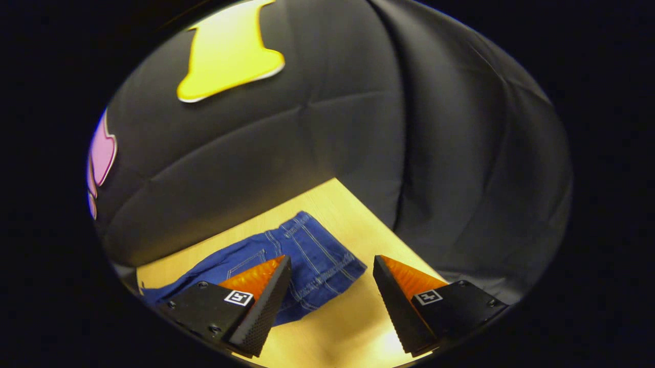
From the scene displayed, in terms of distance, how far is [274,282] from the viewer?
3.58 inches

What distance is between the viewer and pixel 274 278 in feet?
0.31

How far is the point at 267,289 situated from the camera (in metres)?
0.08
